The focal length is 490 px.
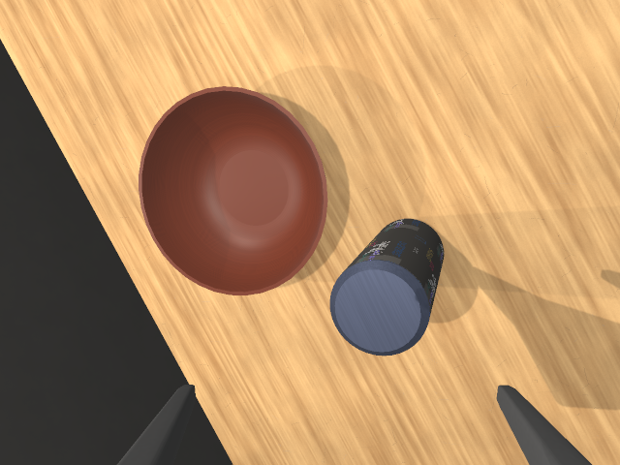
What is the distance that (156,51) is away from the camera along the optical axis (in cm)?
41.2

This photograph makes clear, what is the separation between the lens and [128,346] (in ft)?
2.887

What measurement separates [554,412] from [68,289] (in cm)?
75.0

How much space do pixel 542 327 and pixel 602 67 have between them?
183 millimetres

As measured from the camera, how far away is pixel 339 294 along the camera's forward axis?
258 mm

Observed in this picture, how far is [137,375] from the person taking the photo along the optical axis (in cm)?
86.8

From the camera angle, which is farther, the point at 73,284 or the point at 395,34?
the point at 73,284

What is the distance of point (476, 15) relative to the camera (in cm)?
33.1

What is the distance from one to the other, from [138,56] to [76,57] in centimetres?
6.6

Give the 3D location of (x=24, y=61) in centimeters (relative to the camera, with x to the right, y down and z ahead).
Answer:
(-26.7, -16.0, 45.7)

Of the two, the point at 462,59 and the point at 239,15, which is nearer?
the point at 462,59

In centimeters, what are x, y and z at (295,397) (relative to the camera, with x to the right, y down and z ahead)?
(-1.3, 14.8, 43.6)

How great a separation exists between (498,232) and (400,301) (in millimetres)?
144

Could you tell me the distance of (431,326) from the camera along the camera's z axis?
1.260ft

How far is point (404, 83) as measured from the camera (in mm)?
355

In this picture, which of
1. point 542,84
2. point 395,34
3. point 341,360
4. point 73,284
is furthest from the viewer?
point 73,284

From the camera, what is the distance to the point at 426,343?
38.8cm
